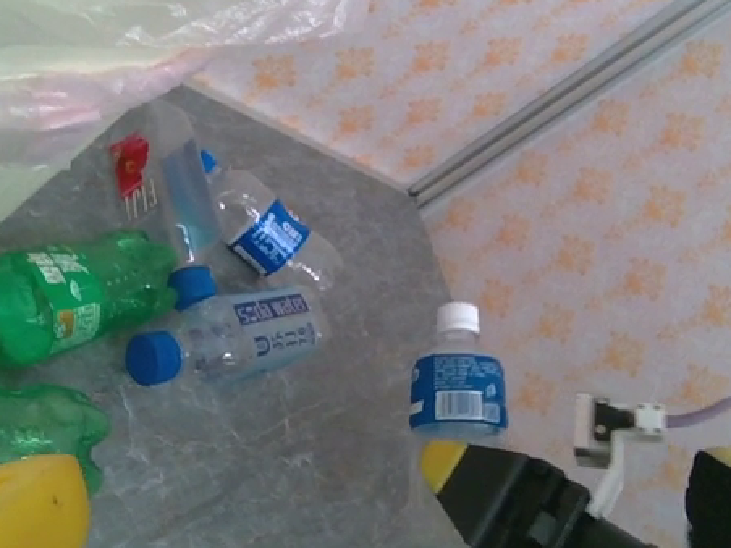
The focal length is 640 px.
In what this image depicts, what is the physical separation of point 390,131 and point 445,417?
1.715 feet

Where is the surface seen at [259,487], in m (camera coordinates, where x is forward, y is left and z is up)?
(0.448, 0.073, -0.148)

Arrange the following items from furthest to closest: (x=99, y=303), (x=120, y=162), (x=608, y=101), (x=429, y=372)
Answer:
1. (x=608, y=101)
2. (x=120, y=162)
3. (x=429, y=372)
4. (x=99, y=303)

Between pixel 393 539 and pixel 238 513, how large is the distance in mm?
160

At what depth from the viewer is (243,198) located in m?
0.519

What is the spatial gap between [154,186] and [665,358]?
595 mm

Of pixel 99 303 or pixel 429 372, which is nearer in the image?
pixel 99 303

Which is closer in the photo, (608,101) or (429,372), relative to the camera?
(429,372)

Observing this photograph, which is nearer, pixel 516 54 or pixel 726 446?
pixel 726 446

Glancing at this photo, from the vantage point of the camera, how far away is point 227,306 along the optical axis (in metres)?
0.429

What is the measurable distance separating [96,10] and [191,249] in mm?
314

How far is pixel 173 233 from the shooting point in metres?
0.440

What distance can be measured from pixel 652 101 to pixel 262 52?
491 mm

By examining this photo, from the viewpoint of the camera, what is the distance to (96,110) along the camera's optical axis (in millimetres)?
189

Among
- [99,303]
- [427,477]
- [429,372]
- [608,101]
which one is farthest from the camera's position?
[608,101]

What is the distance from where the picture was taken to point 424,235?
0.883m

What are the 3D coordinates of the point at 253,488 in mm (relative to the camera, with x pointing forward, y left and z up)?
(444, 77, -148)

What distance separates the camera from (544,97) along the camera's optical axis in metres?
0.856

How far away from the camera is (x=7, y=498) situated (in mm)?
79

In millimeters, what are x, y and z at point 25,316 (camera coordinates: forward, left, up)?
(322, 171, -21)

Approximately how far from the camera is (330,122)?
2.605 feet

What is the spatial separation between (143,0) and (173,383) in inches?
13.12

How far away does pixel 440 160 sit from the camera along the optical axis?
936 millimetres
